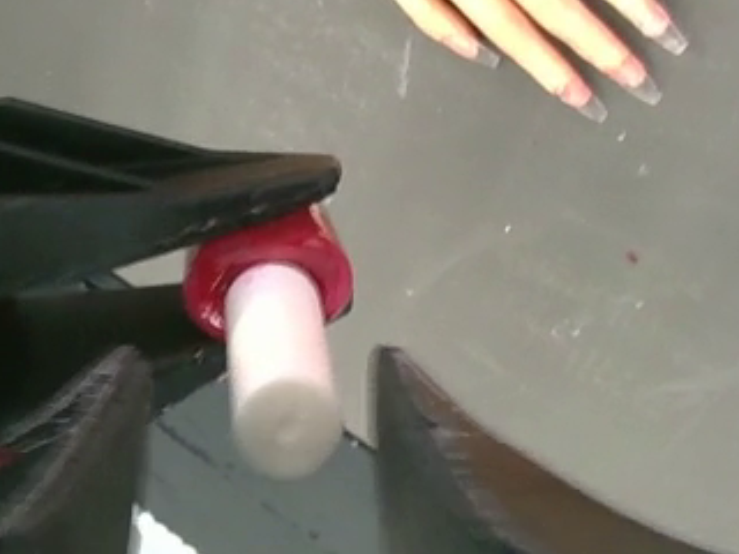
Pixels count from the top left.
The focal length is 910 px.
The distance from the camera to pixel (723,213) is 38.8 centimeters.
Between pixel (280,368) and pixel (172,227), the one that lies farther from the camera is pixel (172,227).
Seen from the camera, pixel (502,368) lies at a depth of 43.5 centimeters.
From where the picture was taken, pixel (495,95) is about 41.6 centimeters away.
Judging by eye, pixel (347,467) is 47.2 centimeters from the camera.
